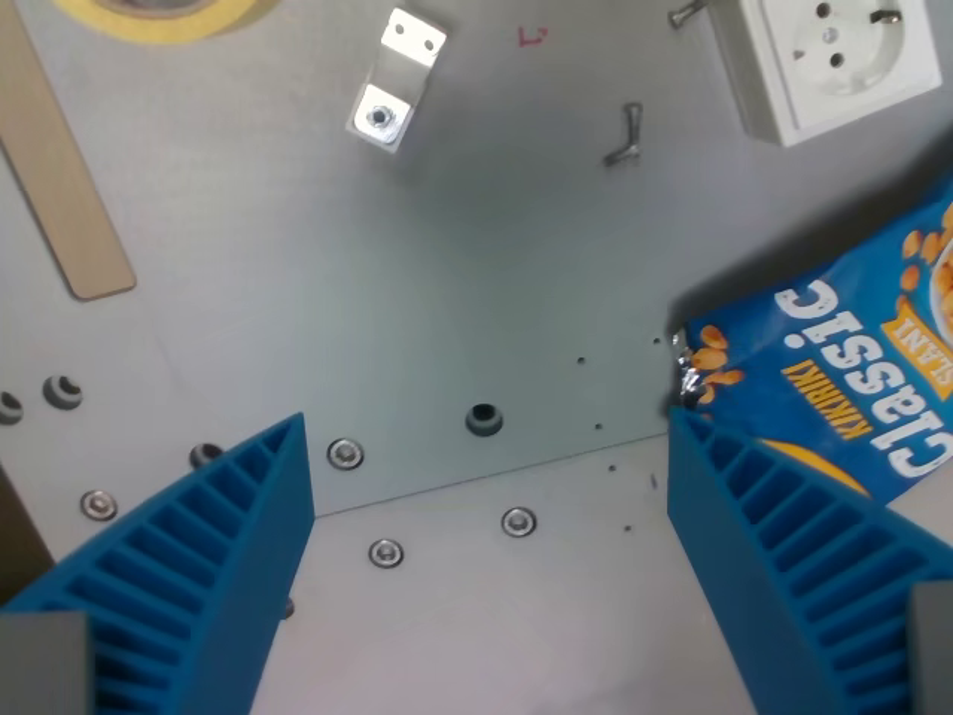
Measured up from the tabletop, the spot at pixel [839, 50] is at 0.030m.
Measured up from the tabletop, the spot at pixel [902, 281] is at 0.038m.
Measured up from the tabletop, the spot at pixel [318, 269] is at 0.000m.
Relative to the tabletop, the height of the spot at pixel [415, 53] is 0.029m.
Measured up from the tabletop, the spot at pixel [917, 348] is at 0.039m.
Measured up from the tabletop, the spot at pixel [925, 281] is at 0.033m.
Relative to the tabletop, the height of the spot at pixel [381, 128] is 0.019m.
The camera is 0.393m above the tabletop.
